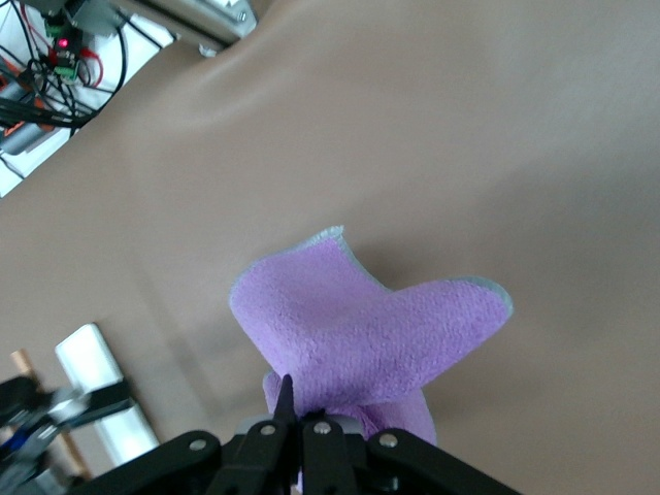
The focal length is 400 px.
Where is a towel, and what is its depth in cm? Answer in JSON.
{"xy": [358, 344], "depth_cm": 14.2}
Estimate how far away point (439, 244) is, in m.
0.421
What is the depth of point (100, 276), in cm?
61.7
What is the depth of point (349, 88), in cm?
43.0
